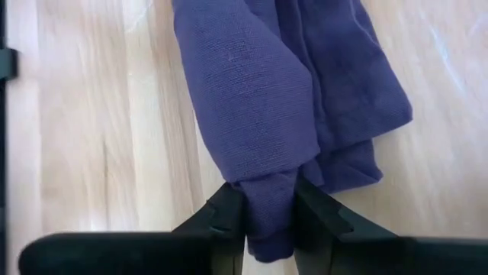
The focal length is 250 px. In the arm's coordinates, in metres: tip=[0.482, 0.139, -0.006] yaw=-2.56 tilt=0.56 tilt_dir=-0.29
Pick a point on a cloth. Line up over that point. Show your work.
Cloth: at (297, 94)
Where the gripper would land: (268, 180)
Gap right in the image ≈ 0.014 m
Gap up in the image ≈ 0.035 m
Image right, in the arm's axes = (cos(yaw), sin(yaw)) = (cos(-2.56), sin(-2.56)) = (-0.836, -0.549)
Image up, in the arm's axes = (-sin(yaw), cos(yaw)) = (0.549, -0.836)
Move = gap right × image right + gap up × image up = 0.014 × (-0.836, -0.549) + 0.035 × (0.549, -0.836) = (0.008, -0.037) m
Target = tip + move = (0.482, 0.139) + (0.008, -0.037) = (0.490, 0.102) m
Length of the move = √(0.008² + (-0.037)²) = 0.038 m
Lined up already (within 0.02 m)? 0.038 ≥ 0.02, so no
